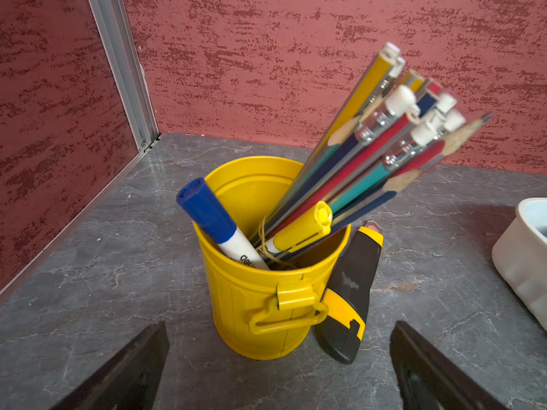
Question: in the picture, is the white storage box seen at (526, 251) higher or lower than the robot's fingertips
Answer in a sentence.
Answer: The white storage box seen at (526, 251) is higher in the picture.

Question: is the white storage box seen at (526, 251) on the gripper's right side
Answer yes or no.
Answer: yes

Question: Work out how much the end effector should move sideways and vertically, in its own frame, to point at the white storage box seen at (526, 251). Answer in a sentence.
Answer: To line the gripper up with the white storage box seen at (526, 251) in its own frame, it should move 23.4 cm to the right and 4.7 cm down.

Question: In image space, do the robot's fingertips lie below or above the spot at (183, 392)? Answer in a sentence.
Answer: In the shot, the robot's fingertips are above the spot at (183, 392).

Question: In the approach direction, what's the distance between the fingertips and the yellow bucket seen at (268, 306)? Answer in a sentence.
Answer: Along the gripper's pointing direction, the yellow bucket seen at (268, 306) lies ahead of the fingertips by 1.8 cm.

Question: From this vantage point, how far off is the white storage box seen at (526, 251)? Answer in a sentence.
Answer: The white storage box seen at (526, 251) is at a depth of 21.5 cm.

